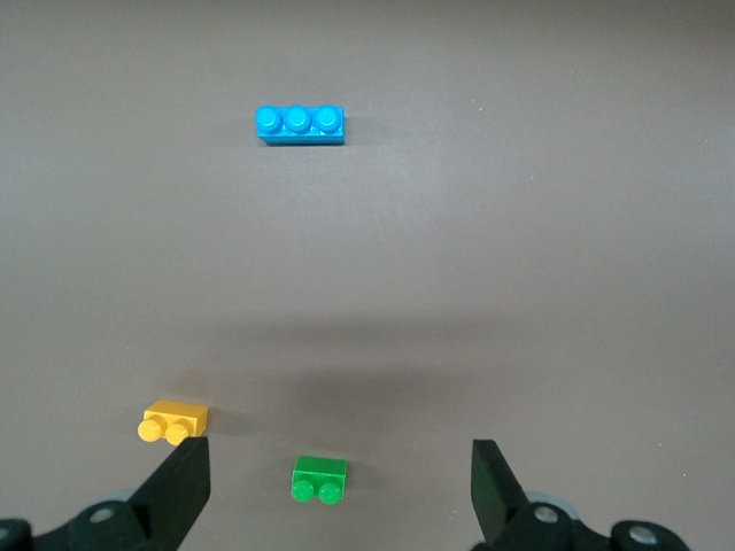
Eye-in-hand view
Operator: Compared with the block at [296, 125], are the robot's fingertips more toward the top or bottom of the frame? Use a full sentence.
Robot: The robot's fingertips are nearer the bottom of the frame than the block at [296, 125].
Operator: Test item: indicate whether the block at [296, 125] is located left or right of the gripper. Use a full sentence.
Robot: Relative to my fingers, the block at [296, 125] is on my left.
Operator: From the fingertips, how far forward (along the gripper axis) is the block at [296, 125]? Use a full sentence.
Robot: Moving straight along its axis, the tool tip reaches the level of the block at [296, 125] after 32cm.
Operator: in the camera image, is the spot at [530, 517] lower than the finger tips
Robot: Yes.
